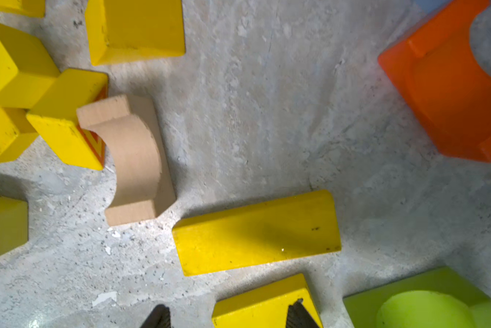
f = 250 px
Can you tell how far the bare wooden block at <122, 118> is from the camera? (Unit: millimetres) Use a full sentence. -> The distance from the camera to the bare wooden block at <122, 118> is 124 mm.
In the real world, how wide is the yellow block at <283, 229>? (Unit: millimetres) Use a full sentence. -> The real-world width of the yellow block at <283, 229> is close to 32 mm.
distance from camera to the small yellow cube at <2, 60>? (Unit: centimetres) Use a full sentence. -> Seen from the camera, the small yellow cube at <2, 60> lies at a depth of 12.4 cm.
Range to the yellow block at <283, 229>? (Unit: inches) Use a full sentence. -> From where the picture was taken, the yellow block at <283, 229> is about 5.3 in away.
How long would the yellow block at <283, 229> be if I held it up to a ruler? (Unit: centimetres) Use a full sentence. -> Measured along its longest side, the yellow block at <283, 229> is about 8.9 cm.
